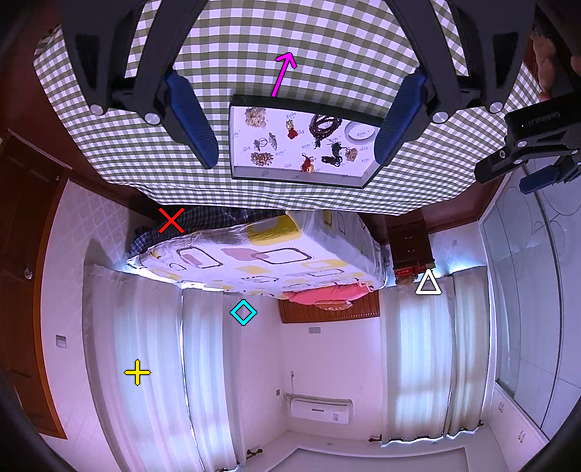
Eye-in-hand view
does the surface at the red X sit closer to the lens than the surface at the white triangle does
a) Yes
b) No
a) Yes

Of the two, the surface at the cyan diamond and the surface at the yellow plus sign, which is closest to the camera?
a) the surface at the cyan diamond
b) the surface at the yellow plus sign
b) the surface at the yellow plus sign

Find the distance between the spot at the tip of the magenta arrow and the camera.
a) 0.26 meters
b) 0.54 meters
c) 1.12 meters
a) 0.26 meters

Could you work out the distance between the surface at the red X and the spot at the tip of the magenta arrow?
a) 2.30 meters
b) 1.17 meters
b) 1.17 meters

